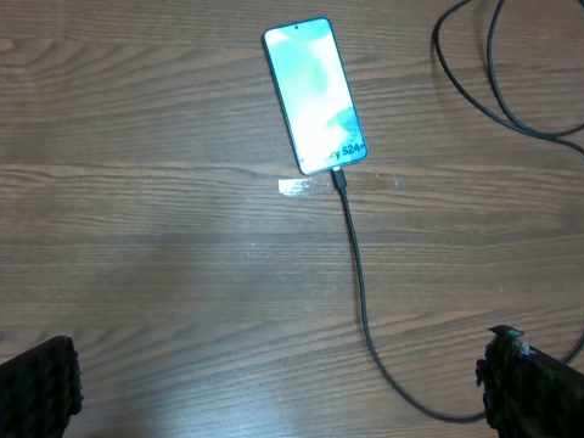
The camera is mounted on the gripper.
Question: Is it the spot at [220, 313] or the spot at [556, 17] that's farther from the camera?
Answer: The spot at [556, 17]

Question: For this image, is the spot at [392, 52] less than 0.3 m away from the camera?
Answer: No

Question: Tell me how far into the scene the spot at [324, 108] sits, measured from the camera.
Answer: ~0.418 m

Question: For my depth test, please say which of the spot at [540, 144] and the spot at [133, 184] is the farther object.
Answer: The spot at [540, 144]

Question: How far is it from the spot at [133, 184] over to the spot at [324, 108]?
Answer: ~0.211 m

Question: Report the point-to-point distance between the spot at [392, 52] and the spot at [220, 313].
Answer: ~0.337 m

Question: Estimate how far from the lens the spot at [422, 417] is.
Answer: ~0.438 m

